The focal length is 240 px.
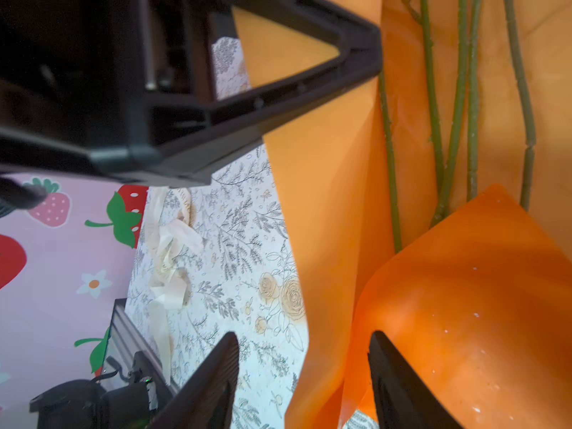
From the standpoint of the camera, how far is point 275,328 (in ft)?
0.824

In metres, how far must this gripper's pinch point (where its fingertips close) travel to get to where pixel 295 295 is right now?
0.146

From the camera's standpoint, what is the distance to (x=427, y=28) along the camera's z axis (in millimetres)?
176

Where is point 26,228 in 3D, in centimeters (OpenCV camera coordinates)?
(-50.7, 2.6, 51.5)

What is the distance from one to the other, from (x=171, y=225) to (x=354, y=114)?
411mm

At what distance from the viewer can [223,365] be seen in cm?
8.0

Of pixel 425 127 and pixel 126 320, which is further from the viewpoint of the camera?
pixel 126 320

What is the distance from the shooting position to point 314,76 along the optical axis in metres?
0.074

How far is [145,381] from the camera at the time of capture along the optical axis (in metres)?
0.405

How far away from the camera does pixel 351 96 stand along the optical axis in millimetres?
84

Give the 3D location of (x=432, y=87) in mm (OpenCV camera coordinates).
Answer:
(109, -88, 168)

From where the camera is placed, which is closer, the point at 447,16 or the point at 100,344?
the point at 447,16

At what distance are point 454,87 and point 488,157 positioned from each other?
0.054m

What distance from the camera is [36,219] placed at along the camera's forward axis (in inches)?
20.57

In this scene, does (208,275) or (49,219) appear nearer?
(208,275)

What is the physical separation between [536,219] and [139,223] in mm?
734

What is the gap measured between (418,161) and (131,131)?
6.88 inches

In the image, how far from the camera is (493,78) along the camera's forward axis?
144mm

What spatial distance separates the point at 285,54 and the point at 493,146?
145 mm

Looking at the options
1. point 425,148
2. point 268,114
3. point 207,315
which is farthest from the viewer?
point 207,315

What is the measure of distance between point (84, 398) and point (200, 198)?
0.930 feet

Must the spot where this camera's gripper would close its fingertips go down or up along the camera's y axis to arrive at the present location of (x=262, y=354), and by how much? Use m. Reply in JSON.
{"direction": "down", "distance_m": 0.090}

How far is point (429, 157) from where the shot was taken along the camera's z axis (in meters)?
0.165

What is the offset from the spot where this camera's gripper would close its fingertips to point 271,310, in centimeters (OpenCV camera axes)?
(-2.1, 4.7, 16.4)

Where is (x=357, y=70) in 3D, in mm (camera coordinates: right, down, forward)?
(24, -45, 78)

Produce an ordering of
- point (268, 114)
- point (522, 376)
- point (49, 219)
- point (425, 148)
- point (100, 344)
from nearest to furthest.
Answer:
point (268, 114), point (522, 376), point (425, 148), point (49, 219), point (100, 344)

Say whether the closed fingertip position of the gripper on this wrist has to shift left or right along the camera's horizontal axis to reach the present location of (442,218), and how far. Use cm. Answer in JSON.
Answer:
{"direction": "right", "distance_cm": 9.9}
